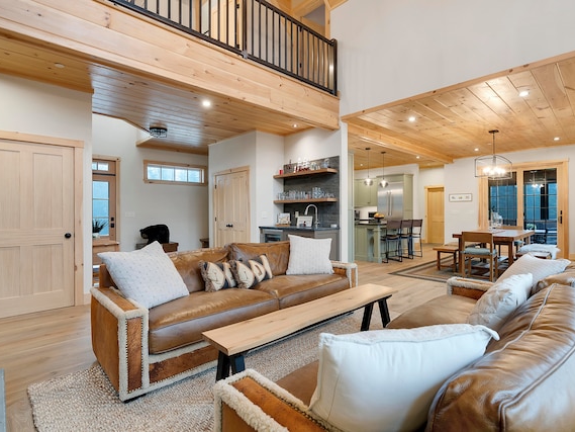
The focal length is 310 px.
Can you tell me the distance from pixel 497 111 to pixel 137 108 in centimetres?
540

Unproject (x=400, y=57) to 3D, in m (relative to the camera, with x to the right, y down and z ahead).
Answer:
(1.57, -2.20, 4.26)

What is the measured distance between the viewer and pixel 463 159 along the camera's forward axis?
329 inches

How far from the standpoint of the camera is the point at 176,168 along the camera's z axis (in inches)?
309

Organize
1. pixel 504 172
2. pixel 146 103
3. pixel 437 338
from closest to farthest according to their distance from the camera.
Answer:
1. pixel 437 338
2. pixel 146 103
3. pixel 504 172

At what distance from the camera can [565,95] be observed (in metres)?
3.98

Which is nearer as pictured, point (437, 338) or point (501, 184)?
point (437, 338)

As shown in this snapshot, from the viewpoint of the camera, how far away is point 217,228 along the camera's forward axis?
6.68m

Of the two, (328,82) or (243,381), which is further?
(328,82)

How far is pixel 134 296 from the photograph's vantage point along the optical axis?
7.17 ft

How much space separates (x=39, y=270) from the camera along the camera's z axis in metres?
3.66

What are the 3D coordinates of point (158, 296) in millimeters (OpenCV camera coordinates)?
(-942, 589, 2282)

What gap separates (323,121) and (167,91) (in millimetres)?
2251

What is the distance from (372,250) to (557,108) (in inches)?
161

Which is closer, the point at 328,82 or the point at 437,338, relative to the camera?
the point at 437,338

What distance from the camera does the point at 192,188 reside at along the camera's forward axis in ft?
26.6

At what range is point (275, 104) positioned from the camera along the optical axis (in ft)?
13.5

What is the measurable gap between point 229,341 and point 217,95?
112 inches

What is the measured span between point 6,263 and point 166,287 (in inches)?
96.1

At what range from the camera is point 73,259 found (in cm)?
386

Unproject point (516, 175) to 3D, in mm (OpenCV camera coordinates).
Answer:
(5653, -997, 7495)

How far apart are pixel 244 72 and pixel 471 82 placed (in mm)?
2735

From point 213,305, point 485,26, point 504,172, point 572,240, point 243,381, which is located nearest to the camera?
point 243,381
